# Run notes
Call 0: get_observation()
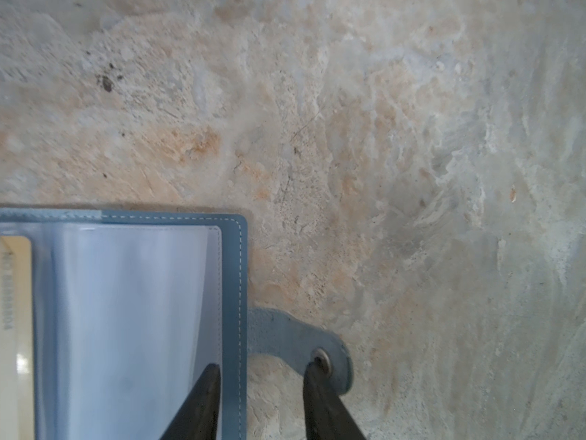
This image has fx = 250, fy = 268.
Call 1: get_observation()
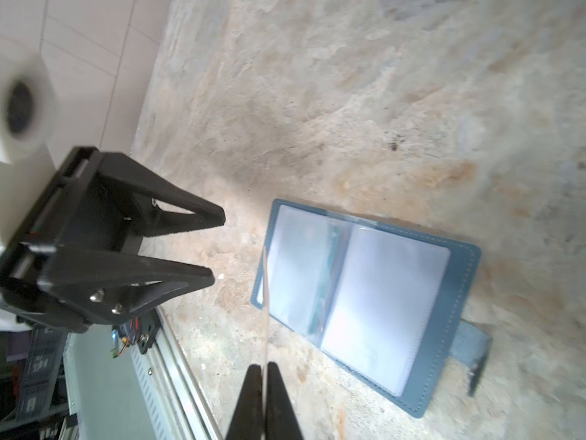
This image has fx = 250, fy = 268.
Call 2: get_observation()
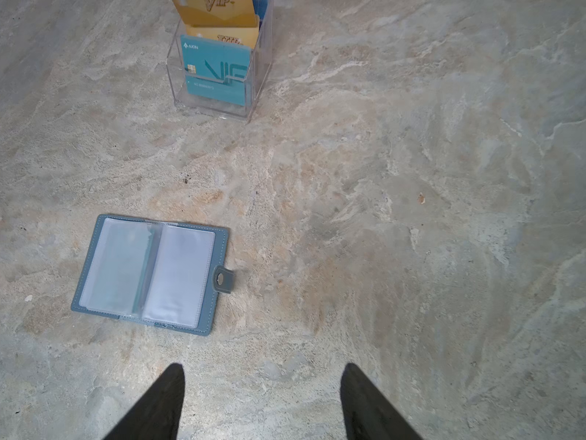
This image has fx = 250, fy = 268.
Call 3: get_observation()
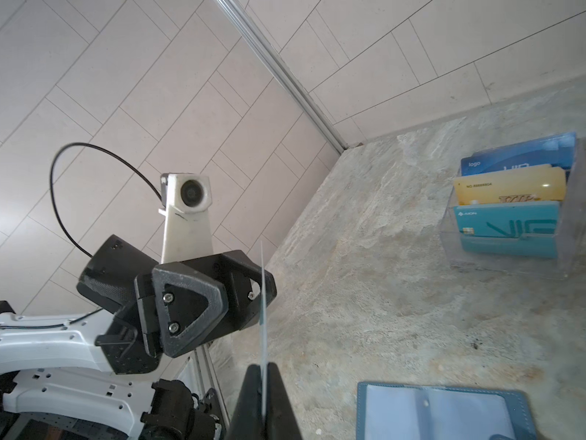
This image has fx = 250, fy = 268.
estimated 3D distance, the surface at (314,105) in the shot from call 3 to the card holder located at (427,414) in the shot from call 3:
76.1cm.
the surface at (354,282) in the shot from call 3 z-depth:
45.7cm.
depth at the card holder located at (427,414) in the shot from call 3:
26.4cm.
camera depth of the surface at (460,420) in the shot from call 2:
22.2cm.
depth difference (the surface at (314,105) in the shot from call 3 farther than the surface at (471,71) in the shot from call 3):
29.4cm.
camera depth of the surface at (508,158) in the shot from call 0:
20.7cm.
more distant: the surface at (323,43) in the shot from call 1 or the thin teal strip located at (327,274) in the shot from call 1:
The surface at (323,43) in the shot from call 1.
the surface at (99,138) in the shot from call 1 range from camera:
52.0cm.
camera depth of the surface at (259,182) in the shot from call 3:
77.7cm.
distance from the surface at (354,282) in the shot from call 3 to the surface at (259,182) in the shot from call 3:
44.1cm.
